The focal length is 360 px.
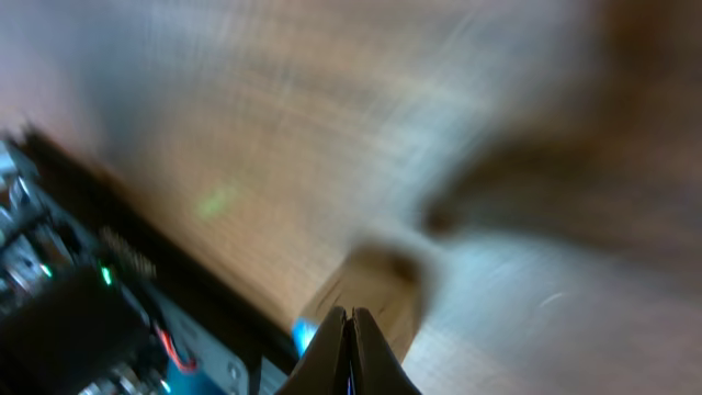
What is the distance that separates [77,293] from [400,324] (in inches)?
6.93

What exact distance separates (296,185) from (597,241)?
0.091 metres

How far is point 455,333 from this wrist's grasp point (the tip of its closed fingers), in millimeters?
47

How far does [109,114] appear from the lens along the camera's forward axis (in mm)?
186

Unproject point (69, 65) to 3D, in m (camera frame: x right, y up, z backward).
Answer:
(-0.144, 0.067, -0.182)

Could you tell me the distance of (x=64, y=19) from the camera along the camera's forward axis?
160mm

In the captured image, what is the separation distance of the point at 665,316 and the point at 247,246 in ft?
0.500

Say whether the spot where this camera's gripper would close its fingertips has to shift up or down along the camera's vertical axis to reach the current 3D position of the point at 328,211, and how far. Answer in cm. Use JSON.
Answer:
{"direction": "up", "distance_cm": 2.9}

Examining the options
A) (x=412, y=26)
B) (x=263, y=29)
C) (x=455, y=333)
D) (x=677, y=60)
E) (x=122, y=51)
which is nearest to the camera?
(x=677, y=60)

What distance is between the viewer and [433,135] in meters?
0.089

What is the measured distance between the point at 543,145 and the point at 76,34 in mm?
199

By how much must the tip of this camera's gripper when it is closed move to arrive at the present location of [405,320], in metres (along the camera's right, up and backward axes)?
(0.020, -0.007, -0.025)

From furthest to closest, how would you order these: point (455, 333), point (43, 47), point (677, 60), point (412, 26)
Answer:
point (43, 47) → point (455, 333) → point (412, 26) → point (677, 60)

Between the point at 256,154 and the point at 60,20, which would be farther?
the point at 60,20

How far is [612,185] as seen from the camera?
72mm

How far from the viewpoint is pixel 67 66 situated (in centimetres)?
18.4

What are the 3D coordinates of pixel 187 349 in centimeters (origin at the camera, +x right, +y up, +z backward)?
(-9.7, -9.2, -21.2)

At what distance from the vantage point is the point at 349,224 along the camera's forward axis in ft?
0.405

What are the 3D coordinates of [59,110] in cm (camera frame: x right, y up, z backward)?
(-18.2, 5.4, -22.2)

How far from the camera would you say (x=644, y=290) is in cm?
7.9

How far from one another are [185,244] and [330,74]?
16.4 cm

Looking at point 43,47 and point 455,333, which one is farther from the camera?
point 43,47

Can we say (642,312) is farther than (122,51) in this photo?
No

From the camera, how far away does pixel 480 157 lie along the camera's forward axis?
8.5 centimetres

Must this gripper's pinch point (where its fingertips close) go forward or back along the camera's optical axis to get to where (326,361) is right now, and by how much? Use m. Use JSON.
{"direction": "back", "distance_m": 0.030}

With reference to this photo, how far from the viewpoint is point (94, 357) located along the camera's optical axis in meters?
0.187

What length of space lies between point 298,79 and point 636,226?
9.0 cm
